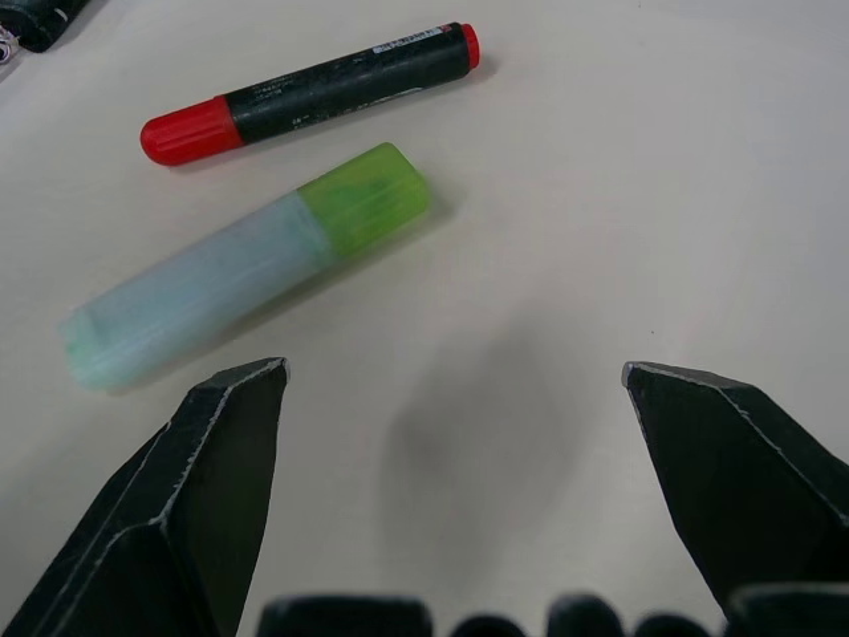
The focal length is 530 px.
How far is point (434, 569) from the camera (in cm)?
12.5
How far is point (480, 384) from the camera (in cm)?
14.8
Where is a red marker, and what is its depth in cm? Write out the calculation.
Pixel: (388, 72)
Endpoints: (144, 148), (478, 43)
Apparent span = sqrt((478 - 144)^2 + (148 - 43)^2) = 350 px
Physical span ≈ 12.3 cm
Depth = focal length * physical span / apparent span = 530 * 12.3 / 350 = 18.6 cm
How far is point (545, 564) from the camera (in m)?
0.124
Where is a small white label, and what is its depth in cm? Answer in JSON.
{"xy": [441, 29], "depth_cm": 18.8}
